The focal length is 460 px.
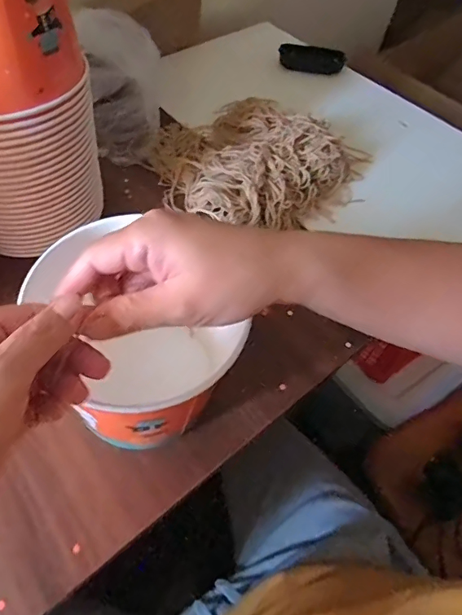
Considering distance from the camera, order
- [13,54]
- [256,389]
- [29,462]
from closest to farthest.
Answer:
1. [13,54]
2. [29,462]
3. [256,389]

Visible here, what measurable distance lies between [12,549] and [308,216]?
45.6 cm

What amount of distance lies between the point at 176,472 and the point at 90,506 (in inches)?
2.89

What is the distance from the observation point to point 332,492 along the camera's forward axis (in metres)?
0.621

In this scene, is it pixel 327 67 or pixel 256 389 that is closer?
pixel 256 389

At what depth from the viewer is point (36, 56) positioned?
337mm

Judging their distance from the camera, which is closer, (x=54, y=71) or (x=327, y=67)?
(x=54, y=71)

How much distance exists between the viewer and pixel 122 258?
0.240 meters

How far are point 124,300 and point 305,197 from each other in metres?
0.382

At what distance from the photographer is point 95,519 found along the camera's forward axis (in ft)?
1.236

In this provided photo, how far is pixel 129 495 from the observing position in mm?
389

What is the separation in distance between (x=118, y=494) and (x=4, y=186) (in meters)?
0.322

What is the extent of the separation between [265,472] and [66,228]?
445 millimetres

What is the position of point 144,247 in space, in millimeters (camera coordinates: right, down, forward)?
(-45, -32, 236)

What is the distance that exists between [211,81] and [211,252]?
66.0 centimetres

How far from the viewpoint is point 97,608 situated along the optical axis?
58.4 cm

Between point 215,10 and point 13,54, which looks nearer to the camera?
point 13,54

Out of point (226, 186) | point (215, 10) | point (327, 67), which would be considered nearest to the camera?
point (226, 186)

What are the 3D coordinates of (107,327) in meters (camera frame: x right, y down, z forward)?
(-0.065, 0.010, 0.243)

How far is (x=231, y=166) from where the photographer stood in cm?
55.6

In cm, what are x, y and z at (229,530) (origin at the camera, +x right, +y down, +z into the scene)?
(-0.5, 30.2, 68.0)

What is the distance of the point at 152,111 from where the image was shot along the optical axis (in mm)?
589

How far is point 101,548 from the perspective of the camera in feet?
1.208
